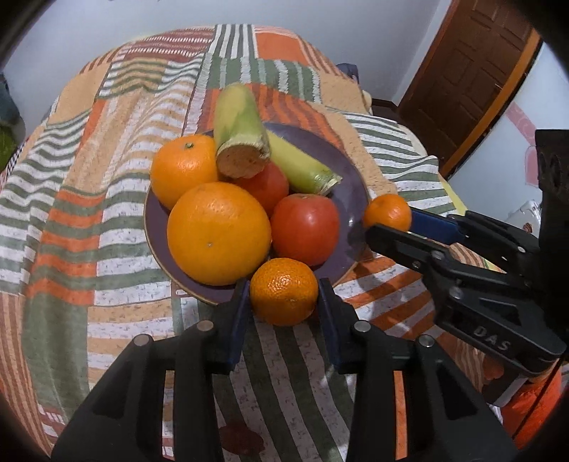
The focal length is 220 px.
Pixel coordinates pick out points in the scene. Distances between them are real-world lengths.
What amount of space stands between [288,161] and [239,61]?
0.300m

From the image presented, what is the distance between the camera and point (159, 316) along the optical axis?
0.121 metres

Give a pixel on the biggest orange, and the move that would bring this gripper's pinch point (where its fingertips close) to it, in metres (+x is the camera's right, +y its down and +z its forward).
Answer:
(219, 233), offset (-0.035, -0.033, -0.020)

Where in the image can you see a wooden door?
[473, 78]

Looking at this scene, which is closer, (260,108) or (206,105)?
(206,105)

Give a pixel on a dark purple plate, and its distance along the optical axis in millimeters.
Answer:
(350, 178), 196 millimeters

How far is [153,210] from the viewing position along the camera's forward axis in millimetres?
153

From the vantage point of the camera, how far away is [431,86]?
1273 millimetres

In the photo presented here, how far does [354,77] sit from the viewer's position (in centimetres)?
108.8

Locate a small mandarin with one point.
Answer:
(283, 291)

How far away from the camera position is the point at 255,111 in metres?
0.134

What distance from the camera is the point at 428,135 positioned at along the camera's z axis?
1517mm

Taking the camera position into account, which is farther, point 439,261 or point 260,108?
point 260,108

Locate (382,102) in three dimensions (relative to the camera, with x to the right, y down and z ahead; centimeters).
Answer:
(93.0, -122.5, 171.0)

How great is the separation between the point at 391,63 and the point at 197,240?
2.066 m

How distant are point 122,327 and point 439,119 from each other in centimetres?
214.3

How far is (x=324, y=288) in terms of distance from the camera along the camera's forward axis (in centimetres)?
10.7

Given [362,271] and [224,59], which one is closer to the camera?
[362,271]

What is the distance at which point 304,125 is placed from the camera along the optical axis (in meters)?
0.254

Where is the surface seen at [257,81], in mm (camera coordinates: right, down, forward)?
(-44, -225, 277)

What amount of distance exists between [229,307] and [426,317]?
6.40 inches
